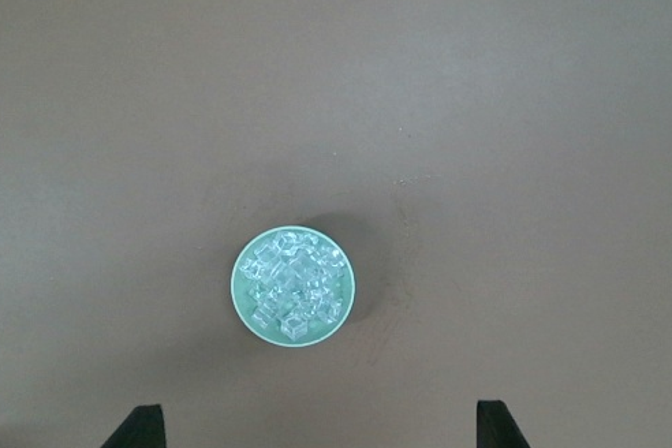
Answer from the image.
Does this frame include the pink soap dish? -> no
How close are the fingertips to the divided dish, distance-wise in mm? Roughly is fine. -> not in frame
